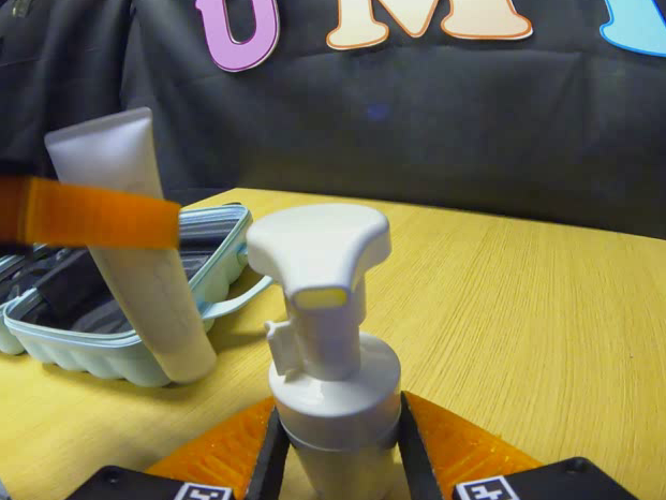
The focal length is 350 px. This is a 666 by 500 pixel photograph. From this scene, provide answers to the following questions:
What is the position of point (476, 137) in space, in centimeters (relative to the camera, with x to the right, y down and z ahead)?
(23.6, -21.1, 50.4)

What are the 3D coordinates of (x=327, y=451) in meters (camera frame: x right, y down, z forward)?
(-0.002, 0.079, 0.100)

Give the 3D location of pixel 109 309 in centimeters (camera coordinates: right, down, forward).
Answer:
(-28.3, 8.4, 36.3)

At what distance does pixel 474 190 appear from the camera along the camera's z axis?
0.553 meters

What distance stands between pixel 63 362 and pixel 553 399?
1.475 feet

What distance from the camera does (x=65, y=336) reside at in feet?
0.732

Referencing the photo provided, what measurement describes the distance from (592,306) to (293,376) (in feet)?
1.119

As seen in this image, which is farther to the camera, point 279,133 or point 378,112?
point 279,133

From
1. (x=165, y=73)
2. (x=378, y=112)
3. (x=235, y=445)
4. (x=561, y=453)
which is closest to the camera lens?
(x=235, y=445)

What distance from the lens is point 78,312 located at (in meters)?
0.345

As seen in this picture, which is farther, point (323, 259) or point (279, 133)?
point (279, 133)

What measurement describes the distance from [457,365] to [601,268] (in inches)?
10.68

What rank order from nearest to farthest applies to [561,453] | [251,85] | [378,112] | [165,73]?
[561,453], [378,112], [251,85], [165,73]

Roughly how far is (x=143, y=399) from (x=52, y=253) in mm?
481

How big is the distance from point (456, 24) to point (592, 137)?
0.989 ft

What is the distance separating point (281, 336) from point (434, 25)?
23.40 inches

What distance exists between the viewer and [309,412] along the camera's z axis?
91 millimetres

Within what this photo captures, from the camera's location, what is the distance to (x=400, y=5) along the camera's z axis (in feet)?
1.453

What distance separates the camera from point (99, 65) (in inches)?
30.87

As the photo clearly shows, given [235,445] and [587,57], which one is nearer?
[235,445]

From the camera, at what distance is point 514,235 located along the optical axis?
468mm

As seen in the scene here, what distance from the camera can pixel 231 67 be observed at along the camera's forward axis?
654 mm

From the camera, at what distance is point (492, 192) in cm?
53.7
